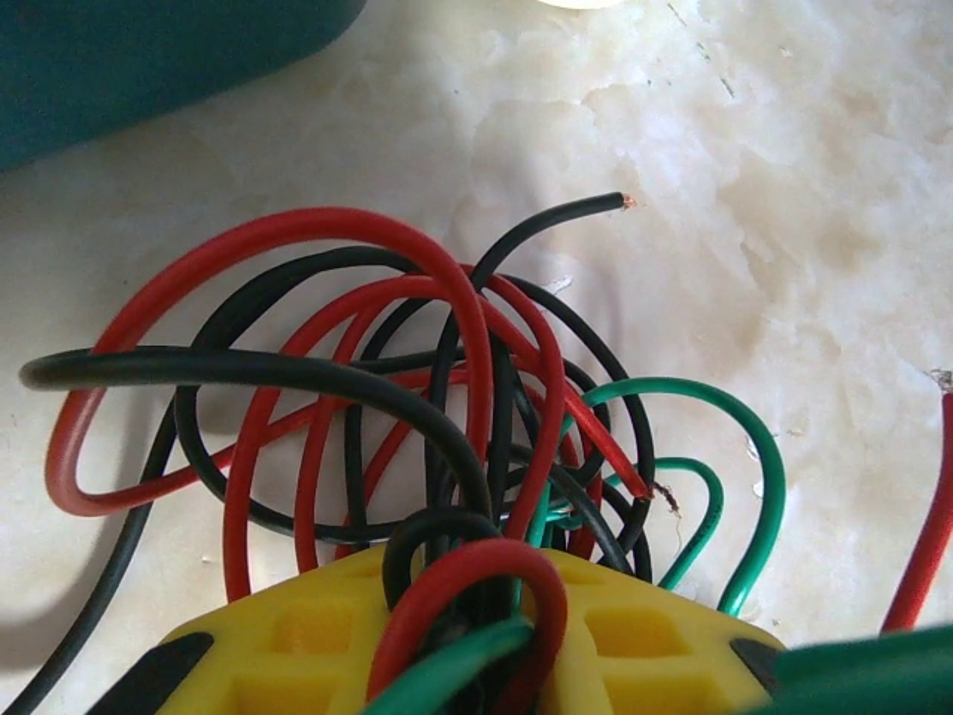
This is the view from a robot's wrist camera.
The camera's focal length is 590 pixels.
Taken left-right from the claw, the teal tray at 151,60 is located 55 mm to the left.
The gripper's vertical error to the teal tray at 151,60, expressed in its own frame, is 75 mm up.
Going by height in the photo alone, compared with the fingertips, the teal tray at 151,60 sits higher.
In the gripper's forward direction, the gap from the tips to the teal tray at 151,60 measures 41 mm.
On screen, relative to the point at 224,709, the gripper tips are higher.
